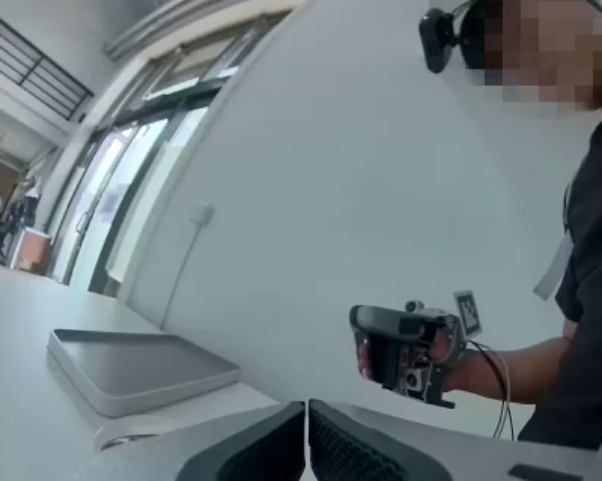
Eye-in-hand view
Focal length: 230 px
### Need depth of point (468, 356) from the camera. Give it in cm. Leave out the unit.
23.1

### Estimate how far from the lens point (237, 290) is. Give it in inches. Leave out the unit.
31.7

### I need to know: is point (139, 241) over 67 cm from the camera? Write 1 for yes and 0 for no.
1

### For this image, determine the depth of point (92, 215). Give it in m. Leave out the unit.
2.018

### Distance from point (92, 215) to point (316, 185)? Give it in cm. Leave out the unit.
258.1

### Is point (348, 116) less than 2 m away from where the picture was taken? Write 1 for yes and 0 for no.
1

